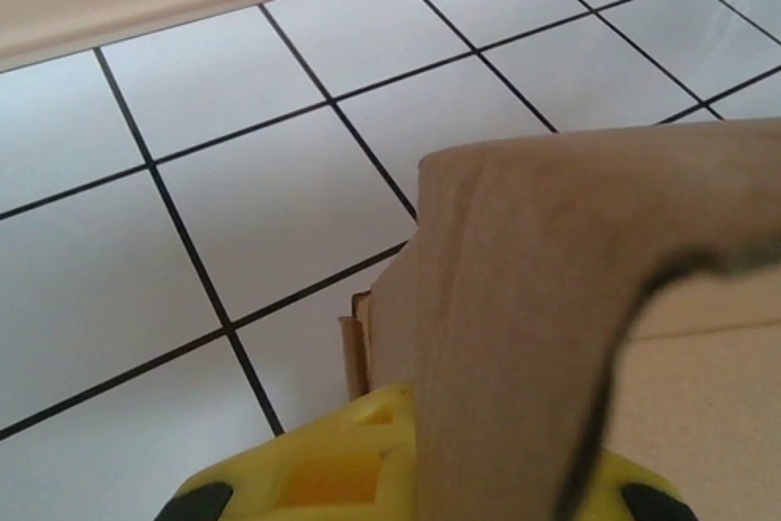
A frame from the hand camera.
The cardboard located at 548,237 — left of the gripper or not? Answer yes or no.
no
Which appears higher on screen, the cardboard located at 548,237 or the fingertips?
the cardboard located at 548,237
